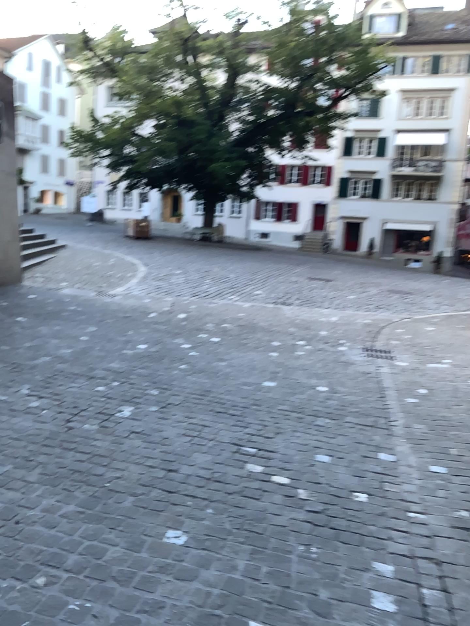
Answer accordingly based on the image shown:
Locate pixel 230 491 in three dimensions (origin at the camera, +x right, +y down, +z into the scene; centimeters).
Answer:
(-2, 96, 272)

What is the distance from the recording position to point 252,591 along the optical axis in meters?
1.97

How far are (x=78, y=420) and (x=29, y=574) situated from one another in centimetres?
152

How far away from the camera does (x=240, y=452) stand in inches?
126

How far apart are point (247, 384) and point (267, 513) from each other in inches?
77.9

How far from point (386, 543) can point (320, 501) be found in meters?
0.41

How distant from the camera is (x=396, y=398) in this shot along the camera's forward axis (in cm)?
457

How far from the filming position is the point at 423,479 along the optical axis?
3.10 metres

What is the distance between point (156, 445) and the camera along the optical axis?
10.5ft

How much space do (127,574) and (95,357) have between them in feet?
9.88

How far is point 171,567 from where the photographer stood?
209 centimetres

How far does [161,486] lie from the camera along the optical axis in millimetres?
2699

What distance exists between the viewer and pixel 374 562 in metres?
2.27

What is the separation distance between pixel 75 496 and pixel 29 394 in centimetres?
156

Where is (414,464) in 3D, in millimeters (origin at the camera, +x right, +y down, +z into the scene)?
(1122, 991, 3287)

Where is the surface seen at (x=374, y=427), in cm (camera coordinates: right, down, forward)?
(103, 89, 385)

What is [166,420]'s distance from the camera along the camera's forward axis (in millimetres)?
3598
